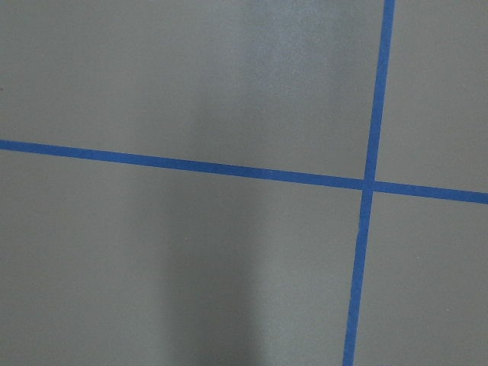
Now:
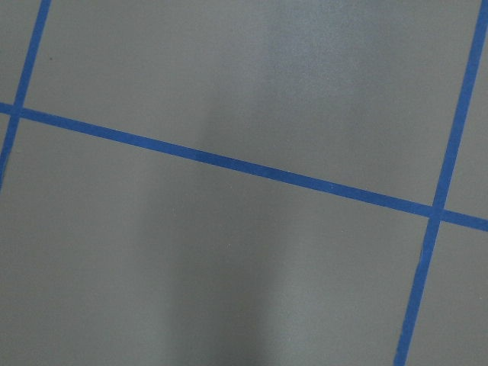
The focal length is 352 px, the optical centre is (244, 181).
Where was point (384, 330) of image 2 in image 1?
[335, 297]
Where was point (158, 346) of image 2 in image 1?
[135, 339]
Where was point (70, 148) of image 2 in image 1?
[30, 169]
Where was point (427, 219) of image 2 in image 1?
[361, 191]
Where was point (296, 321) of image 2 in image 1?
[256, 299]
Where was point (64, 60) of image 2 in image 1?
[14, 89]
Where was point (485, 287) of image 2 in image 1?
[420, 246]
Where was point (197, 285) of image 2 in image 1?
[162, 279]
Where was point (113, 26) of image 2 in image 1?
[55, 51]
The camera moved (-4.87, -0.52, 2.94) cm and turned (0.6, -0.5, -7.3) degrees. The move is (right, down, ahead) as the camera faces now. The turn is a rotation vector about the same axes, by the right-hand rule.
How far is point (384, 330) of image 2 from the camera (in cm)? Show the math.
Match in image 1: (335, 297)
Lens distortion: small
Without the rotation = (335, 297) rotated by (-0.6, 0.5, 7.3) degrees = (323, 312)
Shift in x = 323 − 384 = -61 px
Pixels from centre = 323 − 244 = 79 px
Depth = (focal length × move right − pixels from centre × move ahead) / shift = (352 × (-4.87) − 79 × 2.94) / (-61) = (-1714.24 − 232.26) / (-61) = -1946.5 / (-61) = 31.9 cm
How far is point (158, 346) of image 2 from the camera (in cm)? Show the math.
Match in image 1: (135, 339)
Lens distortion: small
Without the rotation = (135, 339) rotated by (-0.6, 0.5, 7.3) degrees = (118, 328)
Shift in x = 118 − 158 = -40 px
Pixels from centre = 118 − 244 = -126 px
Depth = (focal length × move right − pixels from centre × move ahead) / shift = (352 × (-4.87) − (-126) × 2.94) / (-40) = (-1714.24 − (-370.44)) / (-40) = -1343.8 / (-40) = 33.6 cm
